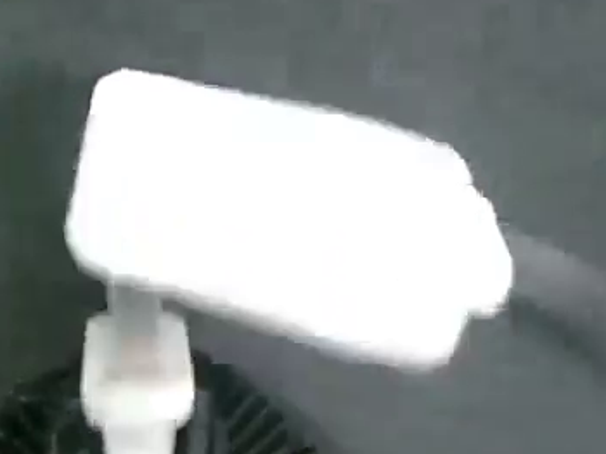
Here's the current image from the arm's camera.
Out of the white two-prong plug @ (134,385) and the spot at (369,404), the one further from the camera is the spot at (369,404).
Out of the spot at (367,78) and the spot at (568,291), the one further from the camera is the spot at (568,291).
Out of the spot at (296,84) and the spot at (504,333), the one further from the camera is the spot at (504,333).
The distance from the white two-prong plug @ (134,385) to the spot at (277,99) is 4.7 centimeters.
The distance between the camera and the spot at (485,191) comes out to 13.1 centimeters.
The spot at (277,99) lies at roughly 11.7 centimeters from the camera.
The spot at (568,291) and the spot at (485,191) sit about 2.6 centimeters from each other.
